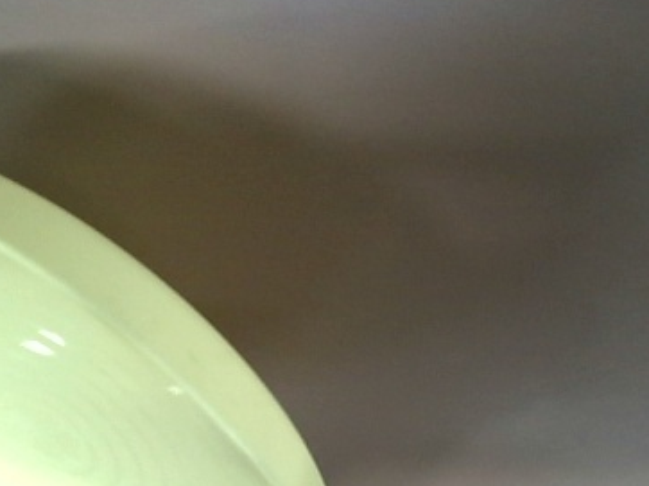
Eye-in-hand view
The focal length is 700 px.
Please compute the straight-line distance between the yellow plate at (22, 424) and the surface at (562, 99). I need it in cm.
around 15.6 centimeters
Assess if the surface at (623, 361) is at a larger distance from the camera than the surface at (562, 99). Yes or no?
yes
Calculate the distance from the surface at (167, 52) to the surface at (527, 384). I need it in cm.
around 13.2 centimeters
